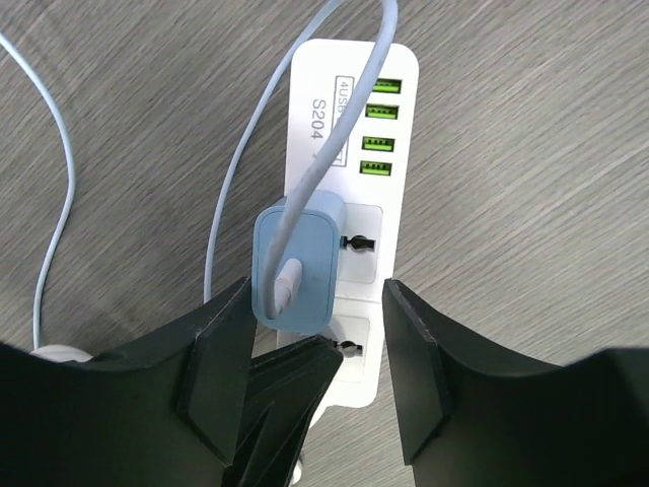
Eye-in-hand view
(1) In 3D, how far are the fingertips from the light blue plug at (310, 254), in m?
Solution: 0.026
